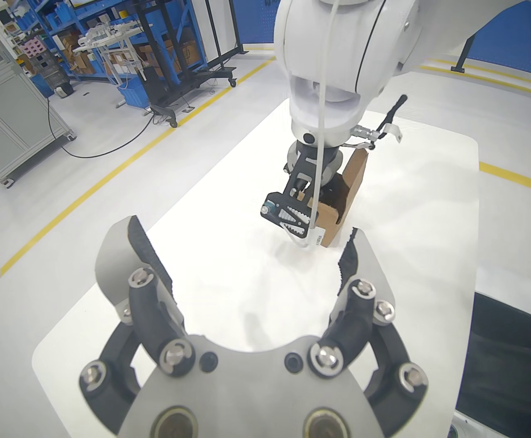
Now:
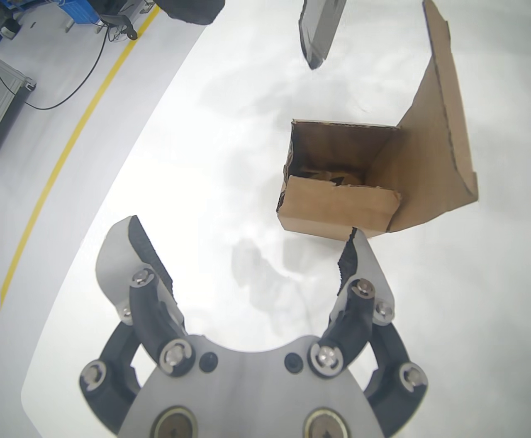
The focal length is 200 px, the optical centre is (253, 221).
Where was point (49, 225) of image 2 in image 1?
[44, 253]
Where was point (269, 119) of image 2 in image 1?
[284, 178]
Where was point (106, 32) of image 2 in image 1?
[152, 117]
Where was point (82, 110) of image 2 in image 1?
[115, 165]
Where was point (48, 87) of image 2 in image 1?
[87, 142]
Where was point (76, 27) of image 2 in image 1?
[126, 107]
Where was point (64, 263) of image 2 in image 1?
[46, 291]
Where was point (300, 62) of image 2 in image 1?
hidden
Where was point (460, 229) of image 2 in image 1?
[384, 235]
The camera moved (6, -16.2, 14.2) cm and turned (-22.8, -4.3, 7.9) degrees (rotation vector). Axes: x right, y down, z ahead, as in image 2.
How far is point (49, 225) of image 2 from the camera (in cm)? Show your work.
Same point in image 1: (44, 253)
Lens distortion: too large to triangulate
Depth ≈ 132.2 cm
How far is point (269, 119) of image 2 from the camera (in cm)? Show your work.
Same point in image 1: (284, 178)
Lens distortion: small
With the camera's turn undone = (284, 178) rotated by (22.8, 4.3, -7.9) degrees = (294, 74)
Shift in y = 74 - 119 = -45 px
Pixels from centre = 74 - 221 = -147 px
Depth = (focal length * move down - pixels from centre * move ahead) / shift = (200 * (-16.2) - (-147) * 14.2) / (-45) = (-3240 - (-2087.4)) / (-45) = -1152.6 / (-45) = 25.6 cm
